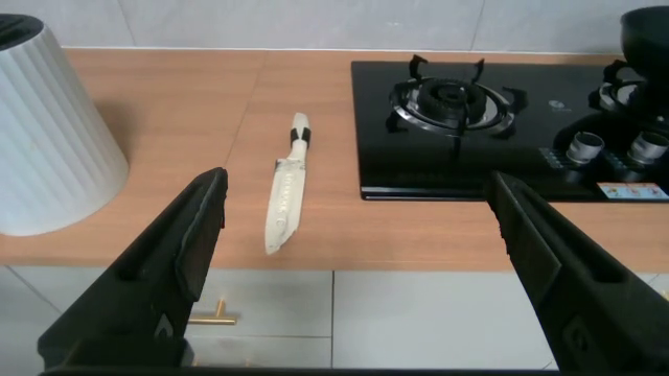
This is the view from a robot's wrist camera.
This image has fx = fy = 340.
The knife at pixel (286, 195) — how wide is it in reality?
The knife at pixel (286, 195) has a width of 3.9 cm.
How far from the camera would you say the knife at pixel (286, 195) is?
In camera coordinates, the knife at pixel (286, 195) has a depth of 41.0 cm.
